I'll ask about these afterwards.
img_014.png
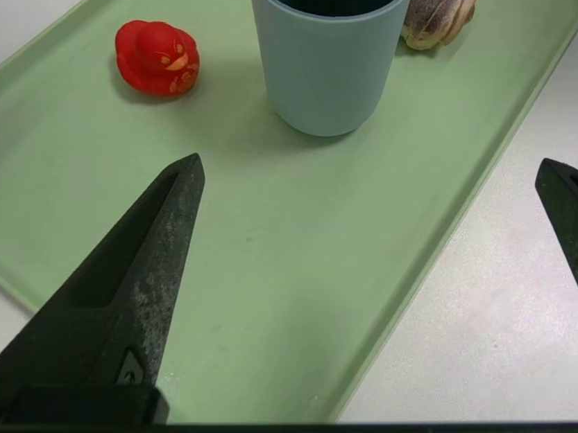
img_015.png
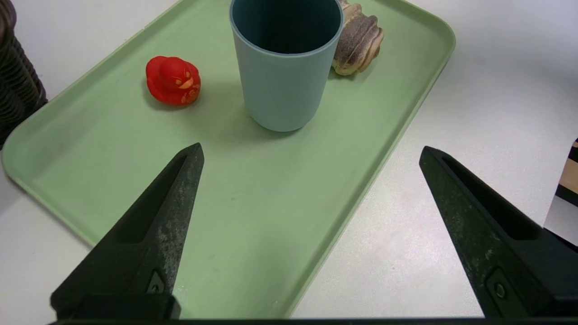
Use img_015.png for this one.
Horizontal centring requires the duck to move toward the right.
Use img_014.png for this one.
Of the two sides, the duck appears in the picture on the left.
